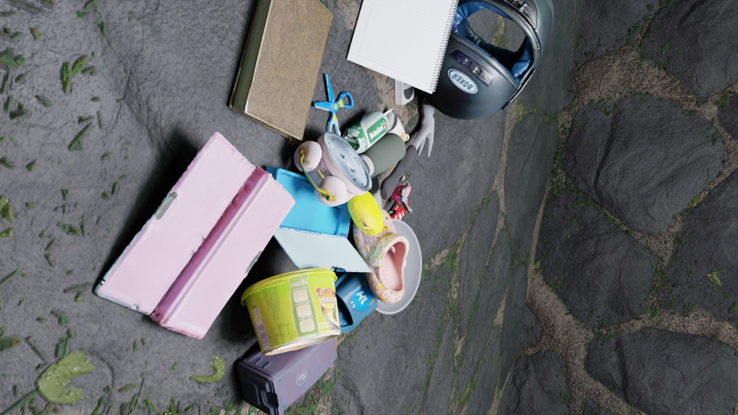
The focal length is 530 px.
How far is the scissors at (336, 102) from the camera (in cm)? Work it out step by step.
Edge pixels: (324, 73), (341, 135)
Physical span across the view ~ 11.2 cm
Span in pixels = sqrt((341 - 324)**2 + (135 - 73)**2) = 64 px
Distance from the camera = focal length * physical span / span in pixels = 530 * 11.2 / 64 = 92.8 cm
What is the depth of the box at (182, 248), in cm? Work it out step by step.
Edge pixels: (260, 167), (147, 315)
Physical span across the view ~ 23.4 cm
Span in pixels = sqrt((260 - 147)**2 + (315 - 167)**2) = 186 px
Distance from the camera = focal length * physical span / span in pixels = 530 * 23.4 / 186 = 66.7 cm
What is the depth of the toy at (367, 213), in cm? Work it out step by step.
Edge pixels: (355, 195), (376, 234)
Physical span across the view ~ 7.9 cm
Span in pixels = sqrt((376 - 355)**2 + (234 - 195)**2) = 44 px
Distance from the camera = focal length * physical span / span in pixels = 530 * 7.9 / 44 = 95.2 cm
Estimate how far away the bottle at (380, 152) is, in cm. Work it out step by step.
Edge pixels: (367, 168), (403, 140)
Physical span across the view ~ 8.8 cm
Span in pixels = sqrt((403 - 367)**2 + (168 - 140)**2) = 46 px
Distance from the camera = focal length * physical span / span in pixels = 530 * 8.8 / 46 = 101.4 cm
